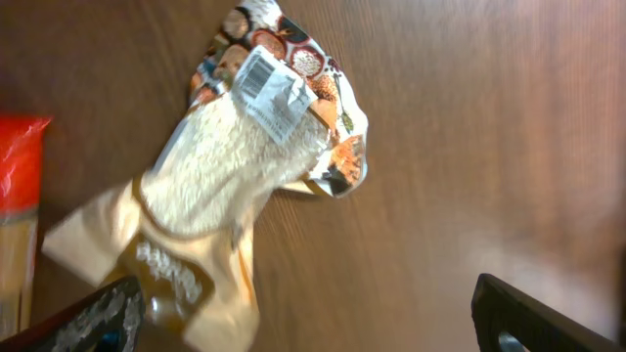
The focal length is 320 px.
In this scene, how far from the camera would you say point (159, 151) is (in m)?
0.216

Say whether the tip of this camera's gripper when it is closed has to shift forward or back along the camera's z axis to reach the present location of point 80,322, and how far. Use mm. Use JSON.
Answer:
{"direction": "back", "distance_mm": 29}

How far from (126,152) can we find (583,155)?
34.5 cm

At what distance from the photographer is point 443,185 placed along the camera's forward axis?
0.811 feet

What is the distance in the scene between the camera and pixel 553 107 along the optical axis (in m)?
0.235

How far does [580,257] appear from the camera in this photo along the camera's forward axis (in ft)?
0.941

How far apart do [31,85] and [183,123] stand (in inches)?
3.83

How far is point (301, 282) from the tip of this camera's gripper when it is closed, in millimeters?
177

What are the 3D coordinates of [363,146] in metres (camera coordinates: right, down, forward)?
(0.034, -0.018, 0.202)

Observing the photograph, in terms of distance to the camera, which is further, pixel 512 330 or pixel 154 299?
pixel 154 299

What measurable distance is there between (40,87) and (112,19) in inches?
2.51

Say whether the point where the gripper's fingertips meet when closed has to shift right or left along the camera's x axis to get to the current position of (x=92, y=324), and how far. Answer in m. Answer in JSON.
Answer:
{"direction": "left", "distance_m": 0.047}

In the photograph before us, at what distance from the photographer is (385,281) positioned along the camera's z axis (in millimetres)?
272

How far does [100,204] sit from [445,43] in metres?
0.258

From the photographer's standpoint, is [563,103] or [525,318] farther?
[563,103]

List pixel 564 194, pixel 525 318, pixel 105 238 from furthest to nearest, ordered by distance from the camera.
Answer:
pixel 564 194 → pixel 105 238 → pixel 525 318

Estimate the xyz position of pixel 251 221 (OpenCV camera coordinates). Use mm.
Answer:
(-36, 28, 194)

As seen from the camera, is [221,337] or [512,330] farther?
[221,337]

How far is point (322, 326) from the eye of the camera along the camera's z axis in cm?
28.1

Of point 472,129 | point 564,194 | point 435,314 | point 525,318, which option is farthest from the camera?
point 435,314

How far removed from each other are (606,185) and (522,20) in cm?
16.3

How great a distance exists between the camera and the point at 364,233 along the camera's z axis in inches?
10.00

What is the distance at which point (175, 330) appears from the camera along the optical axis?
23.3 centimetres

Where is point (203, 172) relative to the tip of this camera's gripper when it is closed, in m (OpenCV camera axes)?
(-0.067, -0.036, 0.107)

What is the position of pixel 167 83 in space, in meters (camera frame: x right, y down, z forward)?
(-0.091, -0.058, 0.202)

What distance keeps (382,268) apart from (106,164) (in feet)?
0.736

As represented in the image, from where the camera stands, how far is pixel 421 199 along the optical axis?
0.249 metres
